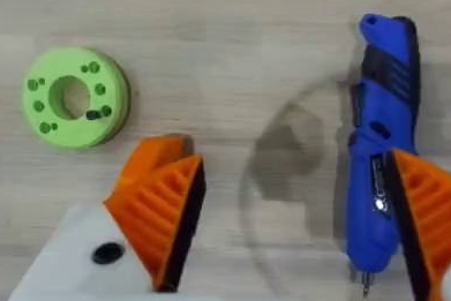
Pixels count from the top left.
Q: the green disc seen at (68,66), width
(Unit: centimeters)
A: 9.2 cm
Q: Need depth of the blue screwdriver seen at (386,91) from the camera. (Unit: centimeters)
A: 32.6 cm
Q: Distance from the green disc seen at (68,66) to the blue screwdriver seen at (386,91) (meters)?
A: 0.269 m
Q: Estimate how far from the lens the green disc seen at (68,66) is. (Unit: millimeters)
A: 362 mm
